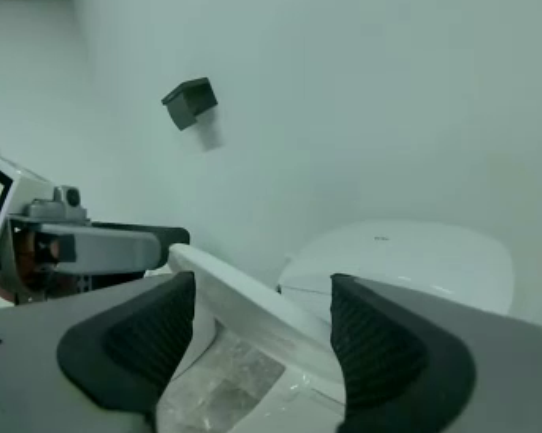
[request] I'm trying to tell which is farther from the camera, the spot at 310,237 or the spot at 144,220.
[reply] spot at 144,220
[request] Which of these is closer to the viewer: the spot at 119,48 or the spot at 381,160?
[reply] spot at 381,160
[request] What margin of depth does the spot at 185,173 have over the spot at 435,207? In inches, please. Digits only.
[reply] 21.0
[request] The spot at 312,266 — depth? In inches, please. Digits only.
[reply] 16.9
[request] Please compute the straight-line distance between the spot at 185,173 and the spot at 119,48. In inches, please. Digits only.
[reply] 30.3
